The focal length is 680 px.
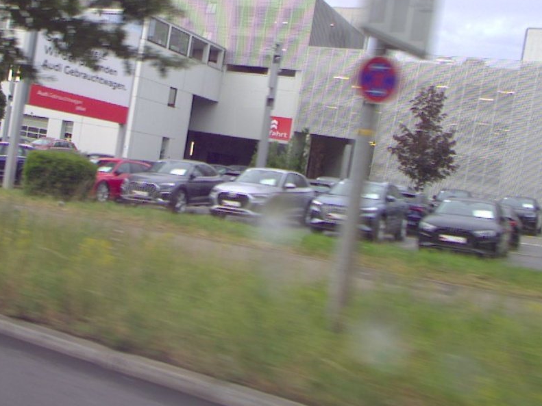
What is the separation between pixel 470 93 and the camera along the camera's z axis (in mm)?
57437

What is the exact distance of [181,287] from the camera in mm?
6827

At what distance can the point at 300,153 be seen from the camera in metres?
61.3

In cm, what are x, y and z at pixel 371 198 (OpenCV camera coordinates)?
(261, -14, 1886)

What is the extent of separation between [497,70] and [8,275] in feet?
181

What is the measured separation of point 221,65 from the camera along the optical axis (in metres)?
65.2

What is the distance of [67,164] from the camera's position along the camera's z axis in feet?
51.4

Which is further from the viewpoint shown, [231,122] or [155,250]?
[231,122]

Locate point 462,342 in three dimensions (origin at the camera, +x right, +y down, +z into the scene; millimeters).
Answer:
(1663, 1188, 6427)

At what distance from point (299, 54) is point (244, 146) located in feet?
59.8

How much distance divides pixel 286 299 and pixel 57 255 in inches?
97.5

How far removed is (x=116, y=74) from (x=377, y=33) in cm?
2043

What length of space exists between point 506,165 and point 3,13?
53018 mm

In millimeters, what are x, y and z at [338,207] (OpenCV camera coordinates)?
(1681, 90, 17977)

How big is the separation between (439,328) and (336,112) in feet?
183

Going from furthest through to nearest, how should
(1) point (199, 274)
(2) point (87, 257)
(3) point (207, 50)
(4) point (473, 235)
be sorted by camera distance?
(3) point (207, 50), (4) point (473, 235), (1) point (199, 274), (2) point (87, 257)

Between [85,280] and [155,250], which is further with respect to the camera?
[155,250]

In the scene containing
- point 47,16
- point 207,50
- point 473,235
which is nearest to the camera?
point 47,16

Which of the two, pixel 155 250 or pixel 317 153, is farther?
pixel 317 153

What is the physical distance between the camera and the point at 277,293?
254 inches

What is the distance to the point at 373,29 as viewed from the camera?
5.79m

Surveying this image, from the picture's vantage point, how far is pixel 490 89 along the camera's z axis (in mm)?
56922

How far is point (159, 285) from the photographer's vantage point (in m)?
6.62
